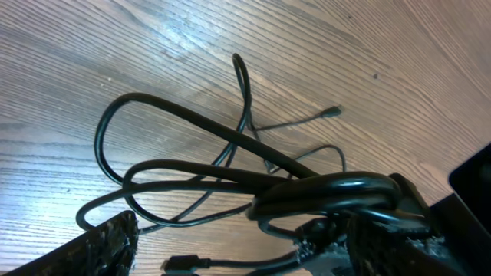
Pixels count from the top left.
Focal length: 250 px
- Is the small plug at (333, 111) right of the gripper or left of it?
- right
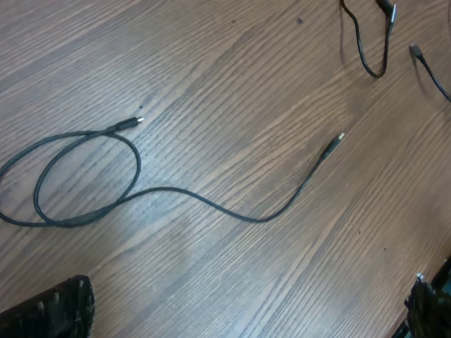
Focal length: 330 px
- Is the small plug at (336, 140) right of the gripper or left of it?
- right
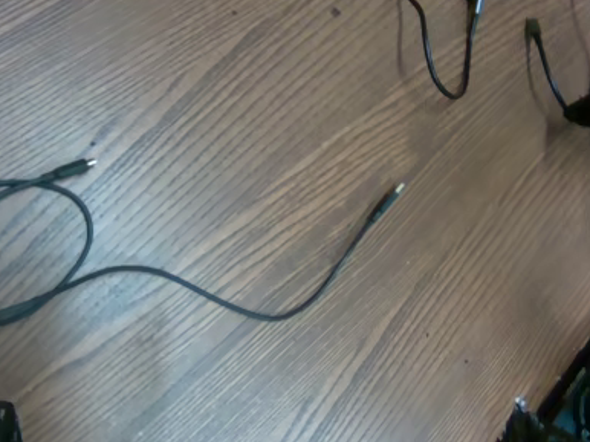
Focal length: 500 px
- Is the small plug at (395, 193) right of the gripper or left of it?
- right
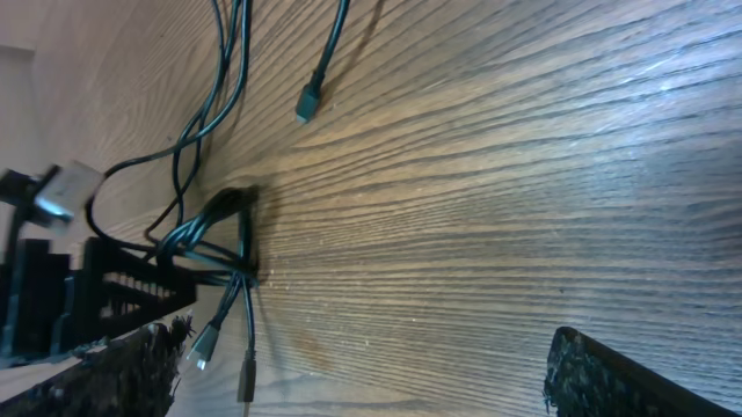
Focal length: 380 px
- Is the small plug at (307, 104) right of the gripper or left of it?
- left
